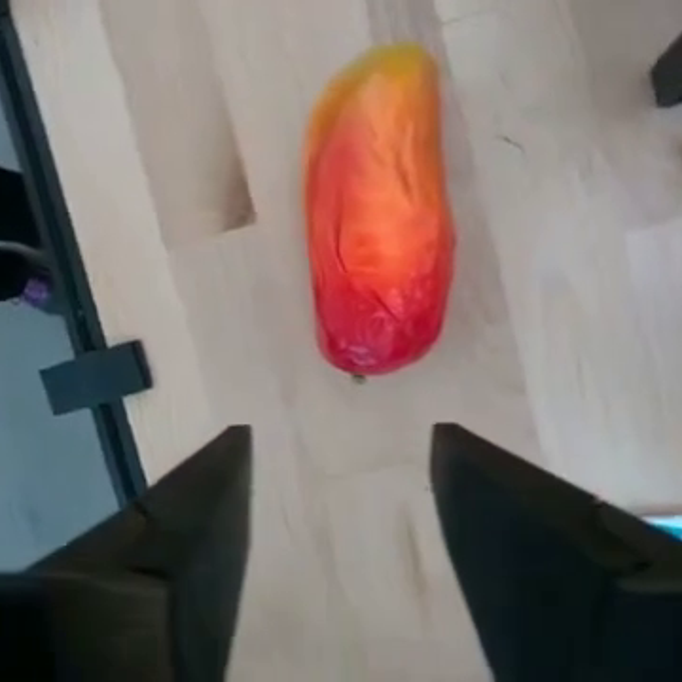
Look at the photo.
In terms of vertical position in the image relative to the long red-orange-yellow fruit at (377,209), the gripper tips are further down.
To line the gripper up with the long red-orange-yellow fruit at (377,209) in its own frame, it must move 2.6 centimeters up.
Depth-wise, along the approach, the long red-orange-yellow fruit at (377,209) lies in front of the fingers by 11.4 centimeters.
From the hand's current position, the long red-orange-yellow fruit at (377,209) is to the right.
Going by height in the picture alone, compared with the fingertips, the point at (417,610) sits lower.
